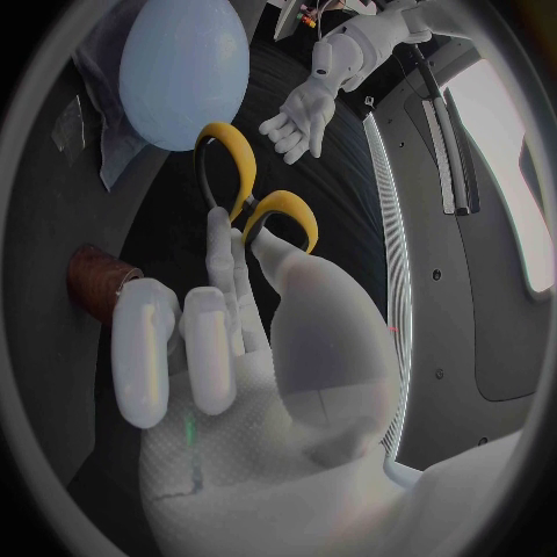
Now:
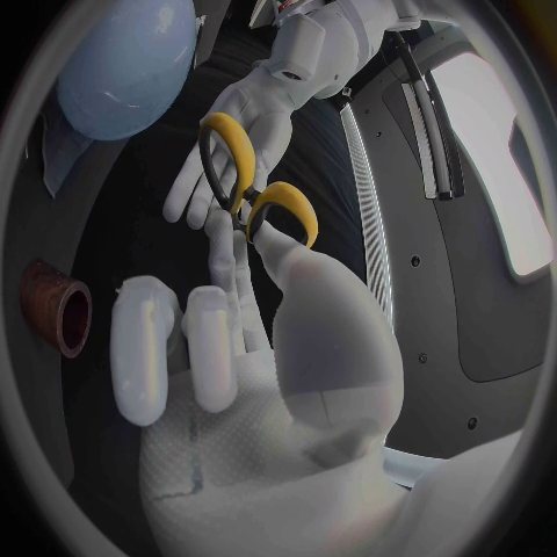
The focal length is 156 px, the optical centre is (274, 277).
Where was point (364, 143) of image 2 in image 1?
[387, 153]
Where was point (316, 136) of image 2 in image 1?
[340, 146]
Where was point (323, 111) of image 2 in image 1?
[347, 122]
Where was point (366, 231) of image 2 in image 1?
[388, 242]
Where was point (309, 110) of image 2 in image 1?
[334, 122]
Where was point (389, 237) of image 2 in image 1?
[411, 250]
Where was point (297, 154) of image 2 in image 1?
[322, 165]
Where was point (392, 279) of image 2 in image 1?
[413, 291]
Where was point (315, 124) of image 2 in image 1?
[338, 135]
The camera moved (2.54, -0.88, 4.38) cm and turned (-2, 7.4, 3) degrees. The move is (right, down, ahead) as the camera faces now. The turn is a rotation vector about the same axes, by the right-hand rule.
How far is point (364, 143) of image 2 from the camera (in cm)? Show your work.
Same point in image 1: (387, 153)
Lens distortion: too large to triangulate
Depth by eye ~ 153.2 cm
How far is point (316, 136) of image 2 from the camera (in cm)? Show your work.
Same point in image 1: (340, 146)
Lens distortion: too large to triangulate
Depth by eye ~ 130.6 cm
